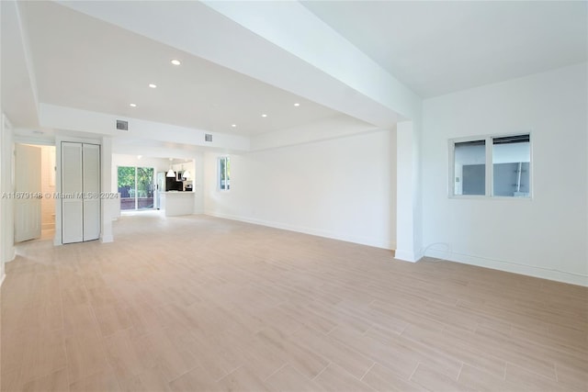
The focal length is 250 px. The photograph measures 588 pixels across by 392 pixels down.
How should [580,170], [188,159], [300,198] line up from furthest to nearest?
[188,159], [300,198], [580,170]

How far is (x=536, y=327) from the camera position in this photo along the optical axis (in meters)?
2.27

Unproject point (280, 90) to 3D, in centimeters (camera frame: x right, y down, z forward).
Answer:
(-21, -170, 399)

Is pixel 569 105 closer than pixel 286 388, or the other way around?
pixel 286 388

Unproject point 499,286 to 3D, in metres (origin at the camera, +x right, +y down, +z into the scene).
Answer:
(2.64, 1.17, 3.17)

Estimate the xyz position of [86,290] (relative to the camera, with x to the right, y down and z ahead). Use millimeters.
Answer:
(-2479, 1132, 2959)

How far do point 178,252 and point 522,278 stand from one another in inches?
218

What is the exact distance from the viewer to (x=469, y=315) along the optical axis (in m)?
2.47

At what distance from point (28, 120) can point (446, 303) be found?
22.7 feet

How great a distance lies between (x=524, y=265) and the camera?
143 inches

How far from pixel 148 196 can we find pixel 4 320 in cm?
1185

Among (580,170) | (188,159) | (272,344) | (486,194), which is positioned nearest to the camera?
(272,344)

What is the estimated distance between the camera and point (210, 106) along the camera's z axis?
15.9ft

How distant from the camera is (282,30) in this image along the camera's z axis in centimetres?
205

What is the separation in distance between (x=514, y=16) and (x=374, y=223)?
12.3ft

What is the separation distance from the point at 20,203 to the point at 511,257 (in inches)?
375

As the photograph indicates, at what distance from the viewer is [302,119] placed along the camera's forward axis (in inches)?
229

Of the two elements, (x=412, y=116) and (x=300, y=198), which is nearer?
(x=412, y=116)

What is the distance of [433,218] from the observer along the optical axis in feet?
14.6

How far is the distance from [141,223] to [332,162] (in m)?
6.53

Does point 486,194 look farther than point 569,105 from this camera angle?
Yes

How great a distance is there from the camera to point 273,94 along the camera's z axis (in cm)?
417

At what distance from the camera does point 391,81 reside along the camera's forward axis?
11.6 feet
